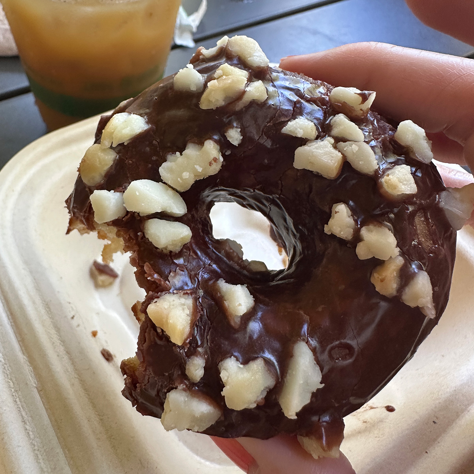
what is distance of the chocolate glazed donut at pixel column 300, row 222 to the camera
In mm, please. 159 mm
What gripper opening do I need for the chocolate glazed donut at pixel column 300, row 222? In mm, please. 91 mm
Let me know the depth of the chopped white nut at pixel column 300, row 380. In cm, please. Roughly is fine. 14 cm
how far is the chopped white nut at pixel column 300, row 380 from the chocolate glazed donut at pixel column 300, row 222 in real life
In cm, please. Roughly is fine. 4 cm
